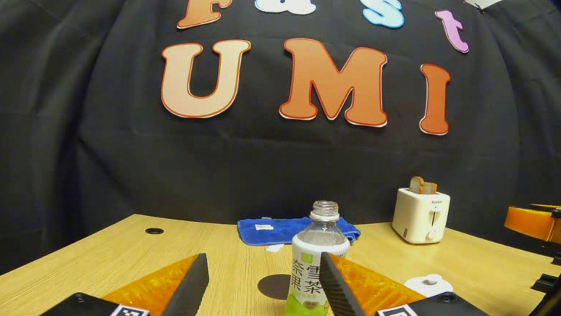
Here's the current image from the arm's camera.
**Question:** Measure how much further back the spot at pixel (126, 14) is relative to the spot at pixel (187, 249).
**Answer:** 142 mm

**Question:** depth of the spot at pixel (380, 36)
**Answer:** 694 mm

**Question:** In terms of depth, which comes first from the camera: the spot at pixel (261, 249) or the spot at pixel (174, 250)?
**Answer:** the spot at pixel (174, 250)

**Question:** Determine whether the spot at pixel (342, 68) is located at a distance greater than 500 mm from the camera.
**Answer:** yes

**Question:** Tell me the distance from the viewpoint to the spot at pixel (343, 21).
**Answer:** 689 mm

